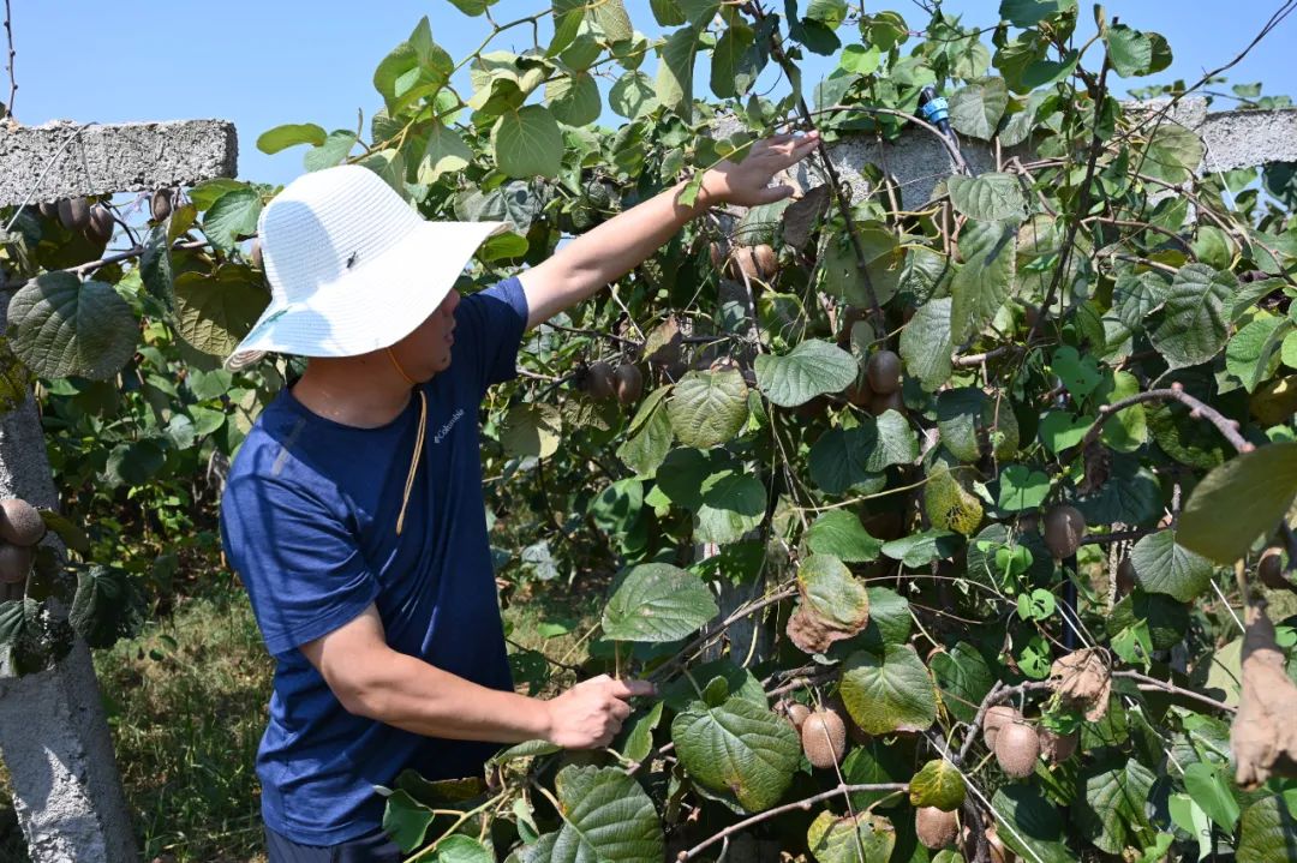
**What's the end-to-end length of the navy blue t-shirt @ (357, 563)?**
0.71 m.

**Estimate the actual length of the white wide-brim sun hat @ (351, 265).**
0.37 m.

